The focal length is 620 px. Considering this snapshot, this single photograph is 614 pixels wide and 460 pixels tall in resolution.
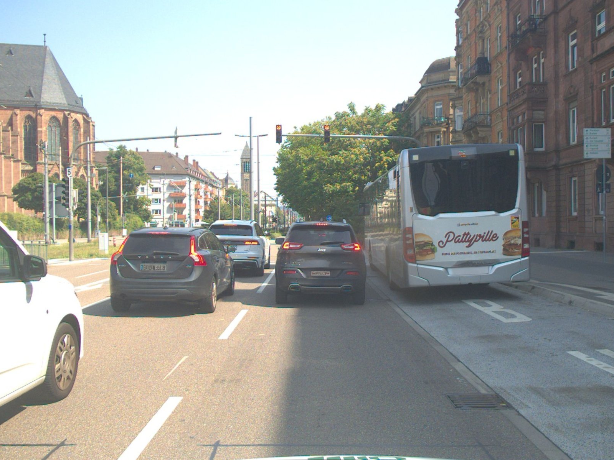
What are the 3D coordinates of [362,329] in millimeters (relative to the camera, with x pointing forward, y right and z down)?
(9418, 848, 1444)

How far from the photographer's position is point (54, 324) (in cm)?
516

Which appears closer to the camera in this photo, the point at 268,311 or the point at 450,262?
the point at 268,311

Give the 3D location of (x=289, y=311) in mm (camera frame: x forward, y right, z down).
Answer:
(11465, -320, 1436)

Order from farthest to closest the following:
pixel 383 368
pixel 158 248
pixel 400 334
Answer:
pixel 158 248
pixel 400 334
pixel 383 368

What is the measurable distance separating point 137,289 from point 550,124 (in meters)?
28.7

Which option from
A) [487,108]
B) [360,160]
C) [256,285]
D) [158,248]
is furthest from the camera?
[360,160]

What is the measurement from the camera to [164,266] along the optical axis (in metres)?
10.6

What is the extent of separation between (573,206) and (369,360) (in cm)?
2782

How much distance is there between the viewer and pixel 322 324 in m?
10.1

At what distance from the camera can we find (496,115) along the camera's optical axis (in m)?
42.9

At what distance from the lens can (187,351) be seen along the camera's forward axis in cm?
766

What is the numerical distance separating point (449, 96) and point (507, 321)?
5959 centimetres

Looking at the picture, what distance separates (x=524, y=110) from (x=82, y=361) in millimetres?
32657

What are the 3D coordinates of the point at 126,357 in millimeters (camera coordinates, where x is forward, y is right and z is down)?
(7359, -2125, 1436)

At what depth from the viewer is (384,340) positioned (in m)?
8.53

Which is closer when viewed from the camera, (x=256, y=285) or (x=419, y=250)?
(x=419, y=250)

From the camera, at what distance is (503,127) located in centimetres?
4183

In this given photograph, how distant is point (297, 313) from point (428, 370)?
4669 mm

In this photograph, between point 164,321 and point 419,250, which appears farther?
point 419,250

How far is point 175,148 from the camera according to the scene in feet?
95.9

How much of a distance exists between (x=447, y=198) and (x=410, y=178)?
0.81 m

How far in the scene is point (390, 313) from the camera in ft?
37.3
